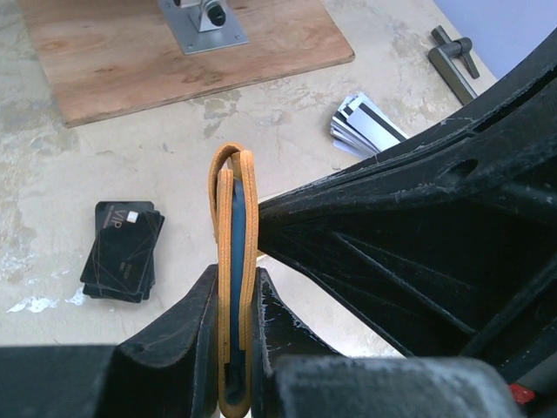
sensor-to-point at (540, 70) distance: 0.086 m
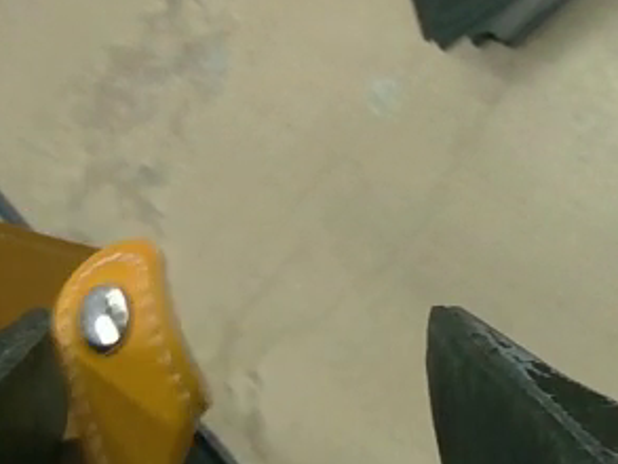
sensor-to-point at (543, 262) distance: 0.345 m
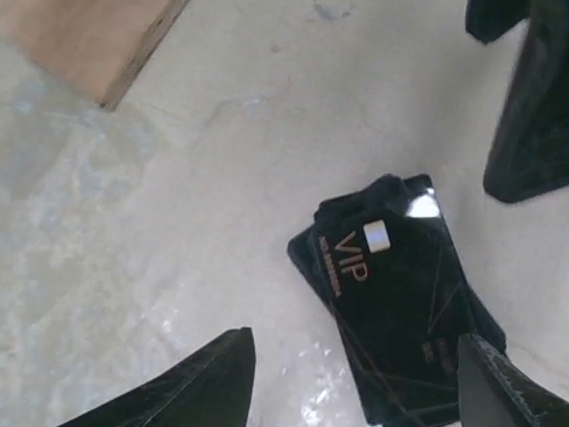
sensor-to-point at (545, 401) distance: 0.090 m
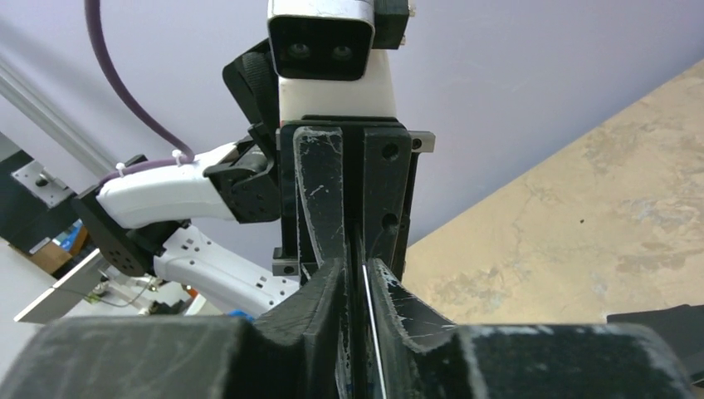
sensor-to-point at (310, 125) distance: 0.166 m
